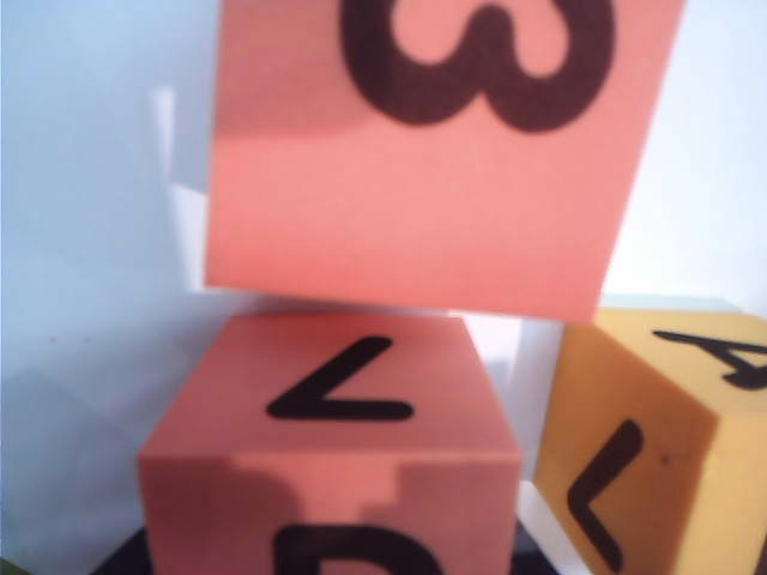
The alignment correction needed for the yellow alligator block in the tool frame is 6 cm right and 0 cm up.
